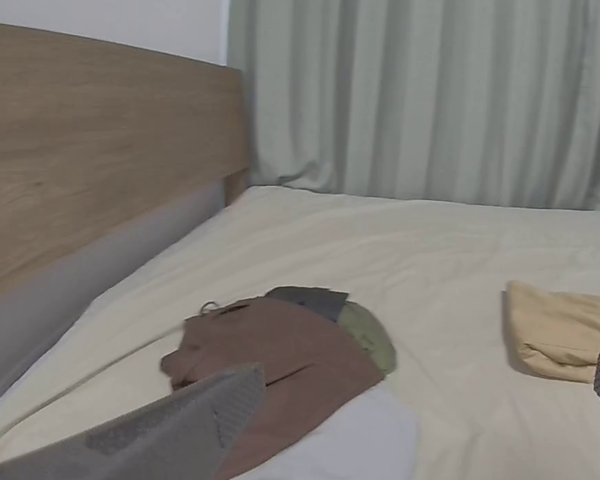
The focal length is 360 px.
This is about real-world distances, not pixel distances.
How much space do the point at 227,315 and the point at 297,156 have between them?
99.8cm

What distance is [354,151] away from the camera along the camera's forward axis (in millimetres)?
1422

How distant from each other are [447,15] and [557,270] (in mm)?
1063

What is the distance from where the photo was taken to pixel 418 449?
384 mm

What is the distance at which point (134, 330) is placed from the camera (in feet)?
1.936

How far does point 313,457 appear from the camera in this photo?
35.1 centimetres

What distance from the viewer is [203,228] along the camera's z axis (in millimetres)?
1057

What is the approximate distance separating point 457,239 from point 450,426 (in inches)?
27.18

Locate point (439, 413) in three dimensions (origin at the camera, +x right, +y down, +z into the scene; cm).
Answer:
(16.8, 23.7, 42.9)

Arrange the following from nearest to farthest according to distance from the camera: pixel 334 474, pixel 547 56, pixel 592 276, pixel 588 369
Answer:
pixel 334 474 < pixel 588 369 < pixel 592 276 < pixel 547 56

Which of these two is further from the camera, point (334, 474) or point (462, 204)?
point (462, 204)

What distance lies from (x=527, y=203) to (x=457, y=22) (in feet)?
2.802

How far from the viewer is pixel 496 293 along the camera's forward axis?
68.2 cm

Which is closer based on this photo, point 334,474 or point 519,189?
point 334,474

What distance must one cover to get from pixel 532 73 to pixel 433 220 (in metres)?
0.776

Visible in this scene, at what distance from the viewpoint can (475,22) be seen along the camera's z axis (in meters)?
1.103

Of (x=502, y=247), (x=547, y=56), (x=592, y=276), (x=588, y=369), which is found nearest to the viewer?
(x=588, y=369)

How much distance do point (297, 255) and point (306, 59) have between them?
0.835 meters

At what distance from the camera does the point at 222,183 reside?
4.527 ft

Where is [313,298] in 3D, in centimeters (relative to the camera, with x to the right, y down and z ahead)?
(2.1, 9.9, 61.5)

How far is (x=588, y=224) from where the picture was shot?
1055mm

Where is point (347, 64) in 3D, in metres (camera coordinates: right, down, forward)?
(0.156, -0.684, 1.293)

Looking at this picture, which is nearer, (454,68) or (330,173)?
(454,68)
